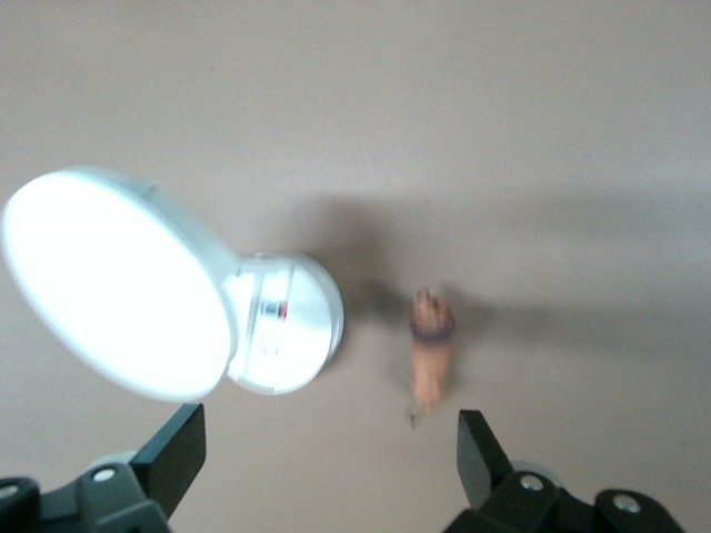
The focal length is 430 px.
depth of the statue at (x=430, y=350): 12 inches
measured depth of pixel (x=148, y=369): 8 inches
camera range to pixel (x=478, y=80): 13 inches
